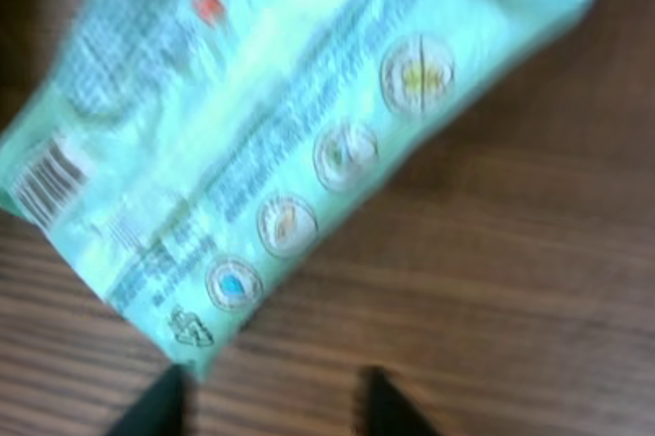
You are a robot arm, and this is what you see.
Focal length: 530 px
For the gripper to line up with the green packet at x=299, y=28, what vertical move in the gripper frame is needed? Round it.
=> 6 centimeters up.
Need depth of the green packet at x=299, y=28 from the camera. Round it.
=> About 10 centimeters.
